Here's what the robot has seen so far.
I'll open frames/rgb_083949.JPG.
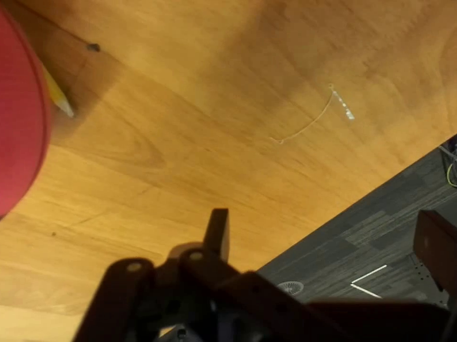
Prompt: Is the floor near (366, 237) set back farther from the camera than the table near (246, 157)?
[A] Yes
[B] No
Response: A

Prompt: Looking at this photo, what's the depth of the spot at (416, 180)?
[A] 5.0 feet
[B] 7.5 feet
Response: A

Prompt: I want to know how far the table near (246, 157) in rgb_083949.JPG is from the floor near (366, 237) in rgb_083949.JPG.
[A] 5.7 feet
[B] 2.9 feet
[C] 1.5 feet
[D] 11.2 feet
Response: A

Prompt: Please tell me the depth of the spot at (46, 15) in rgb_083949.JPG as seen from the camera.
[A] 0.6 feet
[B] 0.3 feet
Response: A

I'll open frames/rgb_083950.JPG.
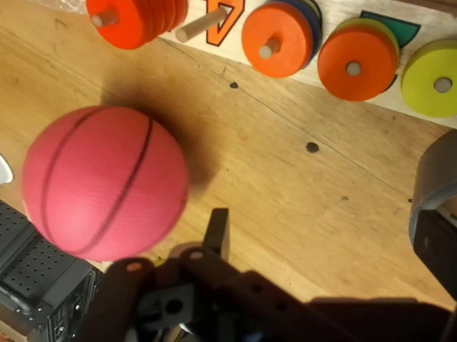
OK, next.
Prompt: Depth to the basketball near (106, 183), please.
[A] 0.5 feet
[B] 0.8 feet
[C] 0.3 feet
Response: B

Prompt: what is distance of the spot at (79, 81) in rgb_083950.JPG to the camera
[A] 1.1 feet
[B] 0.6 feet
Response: A

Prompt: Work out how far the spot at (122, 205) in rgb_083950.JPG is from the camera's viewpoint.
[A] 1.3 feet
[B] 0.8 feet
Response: B

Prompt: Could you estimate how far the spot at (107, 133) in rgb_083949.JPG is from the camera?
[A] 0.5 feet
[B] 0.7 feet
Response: B

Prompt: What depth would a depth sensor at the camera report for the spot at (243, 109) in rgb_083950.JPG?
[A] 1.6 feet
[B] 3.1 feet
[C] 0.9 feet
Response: C

